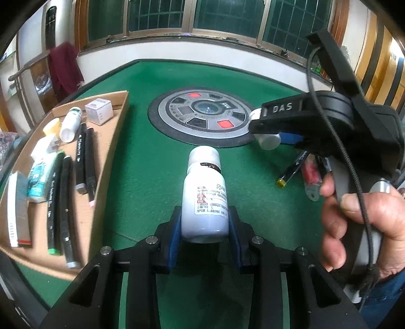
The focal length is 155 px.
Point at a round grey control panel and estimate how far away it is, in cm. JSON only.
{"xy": [206, 116], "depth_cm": 25.8}
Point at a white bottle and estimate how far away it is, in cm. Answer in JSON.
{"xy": [204, 202], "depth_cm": 10.1}
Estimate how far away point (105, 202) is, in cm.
13.8
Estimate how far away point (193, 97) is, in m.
0.30
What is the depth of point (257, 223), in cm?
14.8
